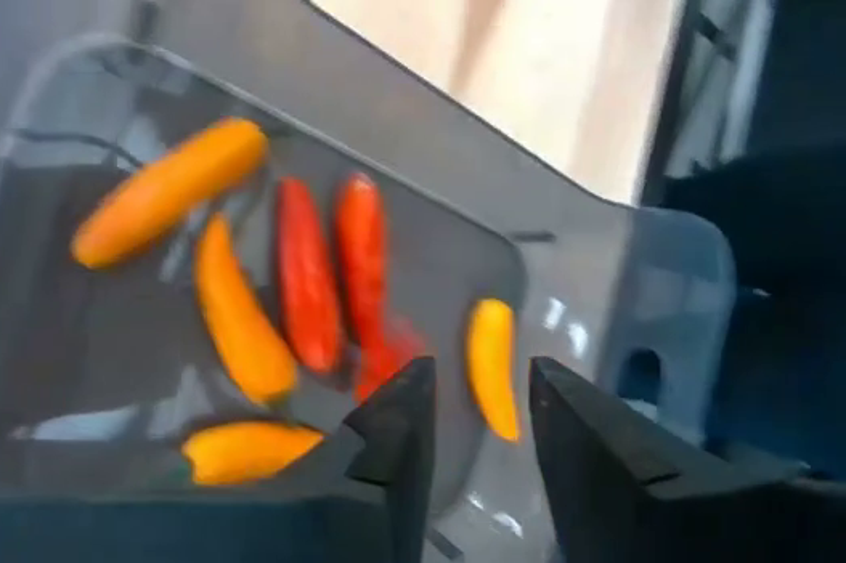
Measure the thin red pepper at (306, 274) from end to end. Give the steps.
Real size ≈ 6.0 cm
Opposite edges: (297, 180), (317, 371)
Apparent size = √((317 - 297)² + (371 - 180)²) = 192 px
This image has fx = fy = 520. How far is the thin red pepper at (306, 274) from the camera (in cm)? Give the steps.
Distance from the camera = focal length × real size / apparent size = 520 × 6.0 / 192 = 16.2 cm
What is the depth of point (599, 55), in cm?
24.1
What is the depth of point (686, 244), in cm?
16.8
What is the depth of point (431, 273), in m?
0.199
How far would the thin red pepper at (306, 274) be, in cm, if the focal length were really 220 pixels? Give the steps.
Distance from the camera = focal length × real size / apparent size = 220 × 6.0 / 192 = 6.9 cm
